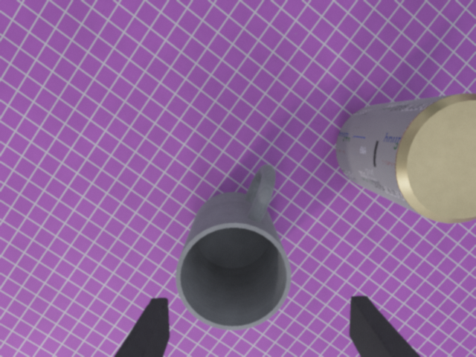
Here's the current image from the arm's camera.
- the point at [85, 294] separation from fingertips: 247 mm
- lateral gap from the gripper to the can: 89 mm right
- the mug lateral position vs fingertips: 11 mm left
